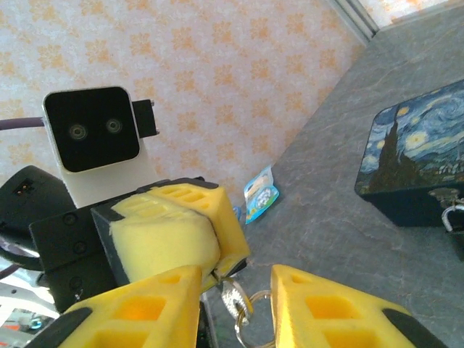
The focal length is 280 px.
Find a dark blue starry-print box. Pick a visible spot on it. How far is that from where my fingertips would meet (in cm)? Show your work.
Where the fingertips would meet: at (236, 278), depth ≈ 9.3 cm
Dark blue starry-print box: at (413, 157), depth ≈ 27.5 cm
Ahead = object depth - fingertip depth = 27.5 - 9.3 = 18.2 cm
Right of the fingertips ≈ 17.4 cm
Down from the fingertips ≈ -4.9 cm
Total distance = √(ahead² + right² + down²) = √(18.2² + 17.4² + (-4.9)²) = 25.7 cm
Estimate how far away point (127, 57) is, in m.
0.63
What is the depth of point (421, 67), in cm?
46.7
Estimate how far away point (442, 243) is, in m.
0.28
